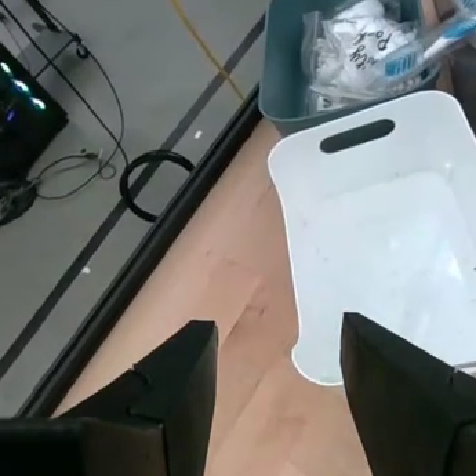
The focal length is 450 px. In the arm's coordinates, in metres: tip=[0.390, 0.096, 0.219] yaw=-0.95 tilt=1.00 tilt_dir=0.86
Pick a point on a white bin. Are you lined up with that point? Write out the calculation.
White bin: at (413, 260)
Spot straight below the gripper: (376, 468)
Gap right in the picture ≈ 0.052 m
Gap up in the picture ≈ 0.140 m
Picture right, in the arm's axes = (cos(yaw), sin(yaw)) = (cos(-0.95), sin(-0.95)) = (0.582, -0.813)
Picture up, in the arm's axes = (-sin(yaw), cos(yaw)) = (0.813, 0.582)
Move = gap right × picture right + gap up × picture up = 0.052 × (0.582, -0.813) + 0.140 × (0.813, 0.582) = (0.144, 0.039) m
Target = tip + move = (0.390, 0.096) + (0.144, 0.039) = (0.534, 0.135) m
Distance to move = √(0.144² + 0.039²) = 0.149 m
Lined up (within 0.02 m)? 0.149 ≥ 0.02, so no
